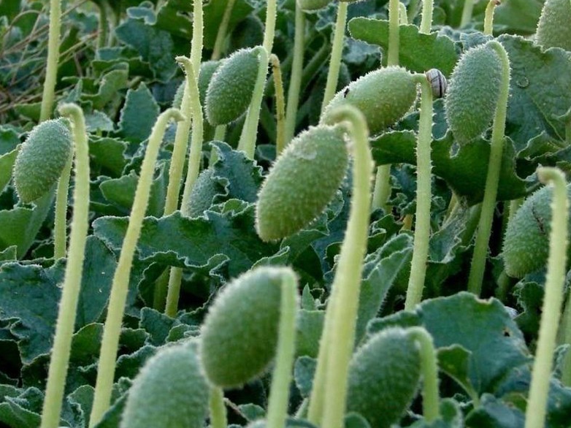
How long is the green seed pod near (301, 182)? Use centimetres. 4.3cm
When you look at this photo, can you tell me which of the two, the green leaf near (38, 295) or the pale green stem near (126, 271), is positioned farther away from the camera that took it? The green leaf
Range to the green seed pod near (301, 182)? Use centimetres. 57.1cm
